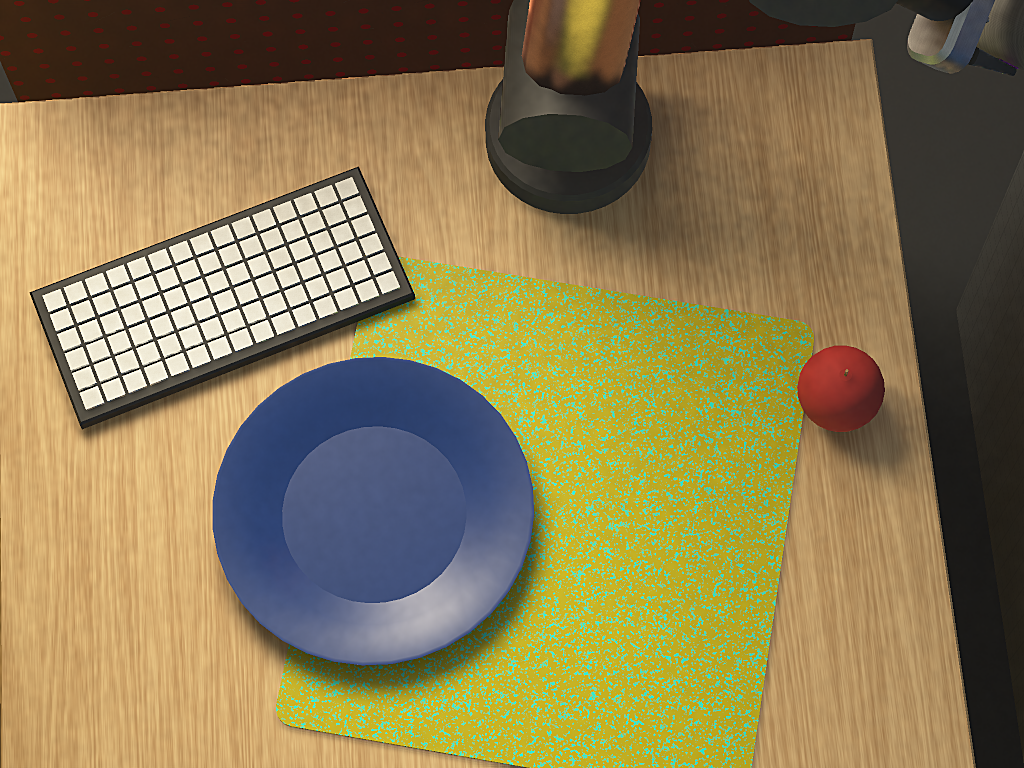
Q1. Find the depth of the plate at x=373, y=511. Report lengths in metres. Format: JSON
A1. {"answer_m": 2.06}

Q2. Measure the straight-line distance from the spot at pixel x=237, y=557 to the keyboard at x=221, y=297. Report lengths in metres. Format: JSON
A2. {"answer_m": 0.23}

Q3. How far off is the keyboard at x=221, y=297 from whoever took this picture, in metres? Format: JSON
A3. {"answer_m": 2.11}

